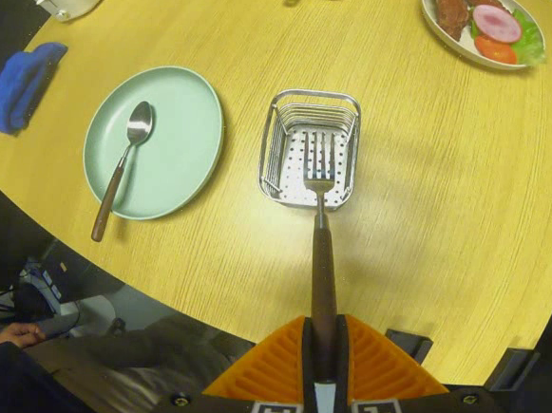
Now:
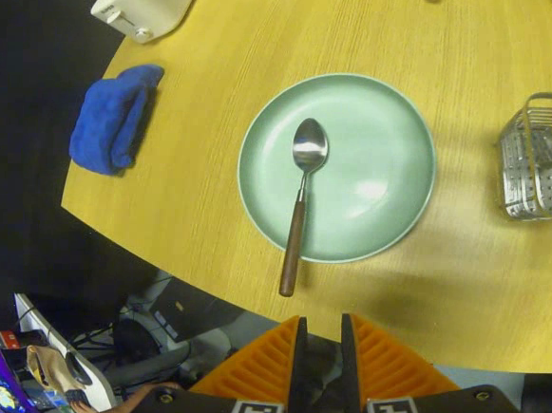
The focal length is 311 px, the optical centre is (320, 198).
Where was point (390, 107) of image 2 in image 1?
[203, 98]
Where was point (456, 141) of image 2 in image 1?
[255, 131]
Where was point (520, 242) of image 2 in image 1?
[295, 228]
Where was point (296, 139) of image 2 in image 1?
[132, 117]
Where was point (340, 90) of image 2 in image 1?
[172, 80]
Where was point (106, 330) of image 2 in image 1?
[7, 293]
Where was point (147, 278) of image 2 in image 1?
[42, 241]
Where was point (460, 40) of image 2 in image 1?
[293, 41]
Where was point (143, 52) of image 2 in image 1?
[60, 30]
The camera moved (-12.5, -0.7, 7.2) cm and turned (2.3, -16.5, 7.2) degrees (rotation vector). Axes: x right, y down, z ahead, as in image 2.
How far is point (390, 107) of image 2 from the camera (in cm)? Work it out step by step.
Same point in image 1: (203, 98)
Lens distortion: too large to triangulate
Depth ≈ 30.4 cm
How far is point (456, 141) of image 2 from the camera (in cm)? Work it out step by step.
Same point in image 1: (255, 131)
Lens distortion: too large to triangulate
Depth ≈ 28.9 cm
